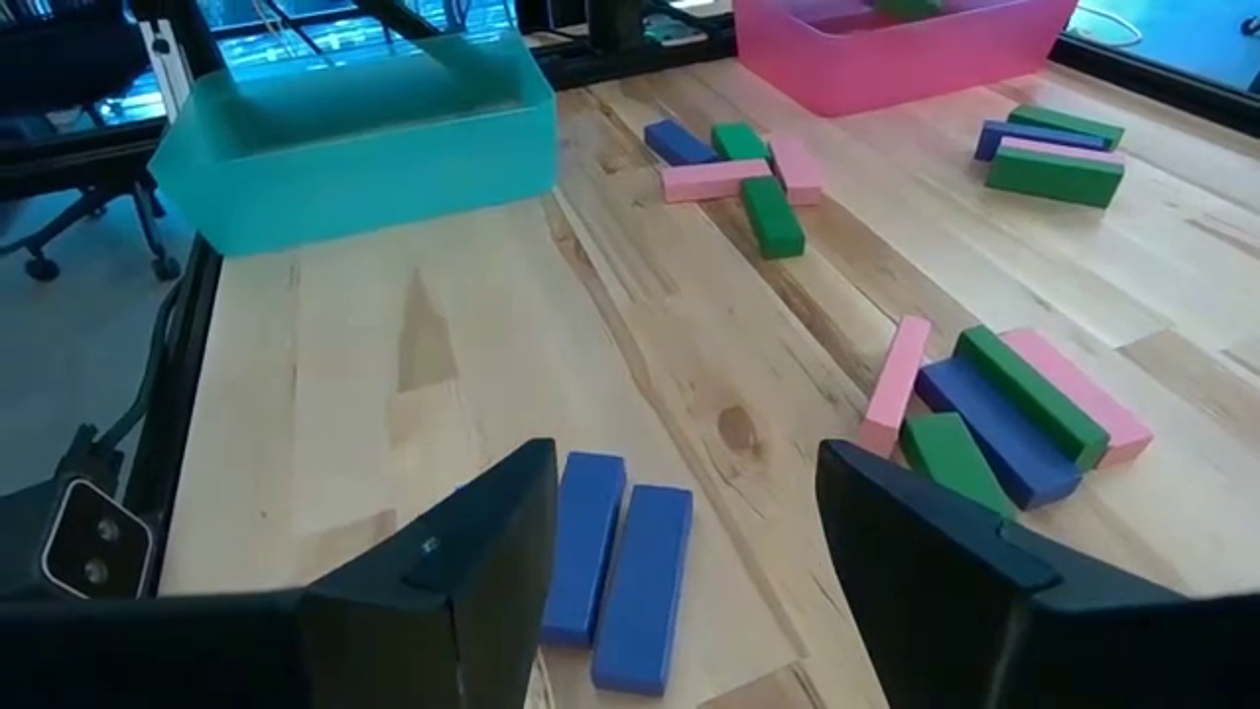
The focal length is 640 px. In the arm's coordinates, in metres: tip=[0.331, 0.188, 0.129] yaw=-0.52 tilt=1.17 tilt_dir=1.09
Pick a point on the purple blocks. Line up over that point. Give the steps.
Purple blocks: pixel (621, 562)
Going straight down, the gripper lands: below the image
Offset right in the image ≈ -0.031 m
Offset up in the image ≈ 0.052 m
Image right, in the arm's axes = (cos(yaw), sin(yaw)) = (cos(-0.52), sin(-0.52)) = (0.868, -0.497)
Image up, in the arm's axes = (-sin(yaw), cos(yaw)) = (0.497, 0.868)
Move = offset right * image right + offset up * image up = -0.031 * (0.868, -0.497) + 0.052 * (0.497, 0.868) = (-0.001, 0.061) m
Goal = tip + move = (0.331, 0.188) + (-0.001, 0.061) = (0.330, 0.249) m
Distance to move = sqrt((-0.001)^2 + 0.061^2) = 0.061 m
Lined up before the move (within 0.02 m)? 0.061 >= 0.02, so no
